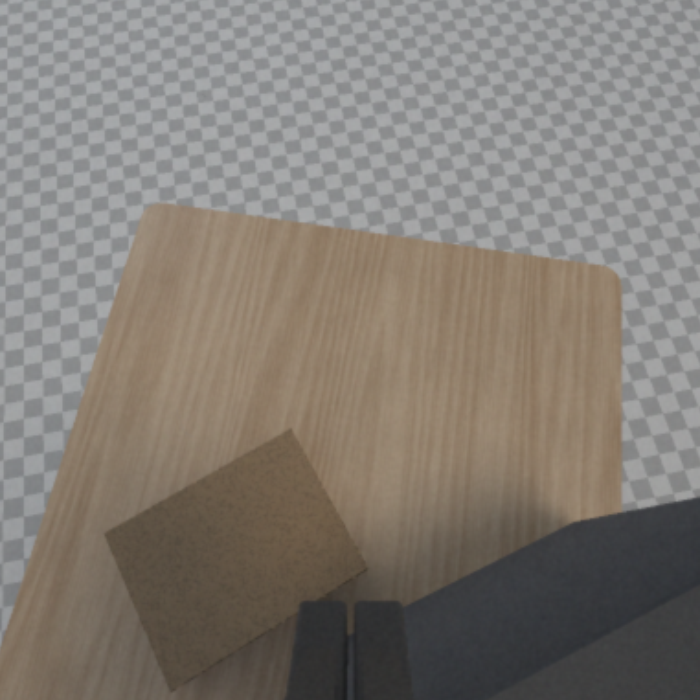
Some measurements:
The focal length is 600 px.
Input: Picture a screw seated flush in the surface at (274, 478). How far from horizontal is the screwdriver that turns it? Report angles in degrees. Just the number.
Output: 90
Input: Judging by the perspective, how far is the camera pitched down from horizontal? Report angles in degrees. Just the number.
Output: 70
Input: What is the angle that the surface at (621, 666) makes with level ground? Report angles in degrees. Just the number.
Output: 0
